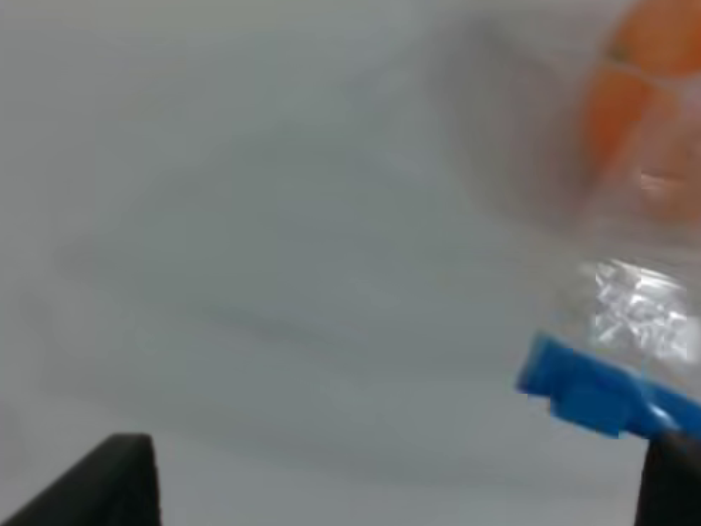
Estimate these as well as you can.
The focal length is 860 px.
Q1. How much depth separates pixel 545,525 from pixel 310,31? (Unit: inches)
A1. 1.5 inches

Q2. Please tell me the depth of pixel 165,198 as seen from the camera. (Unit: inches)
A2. 10.8 inches

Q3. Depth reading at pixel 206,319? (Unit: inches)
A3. 10.4 inches

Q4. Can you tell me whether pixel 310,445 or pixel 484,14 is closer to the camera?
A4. pixel 310,445

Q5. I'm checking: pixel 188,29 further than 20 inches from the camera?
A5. no

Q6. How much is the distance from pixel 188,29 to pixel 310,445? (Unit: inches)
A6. 5.7 inches

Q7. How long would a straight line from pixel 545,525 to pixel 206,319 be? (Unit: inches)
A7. 4.7 inches

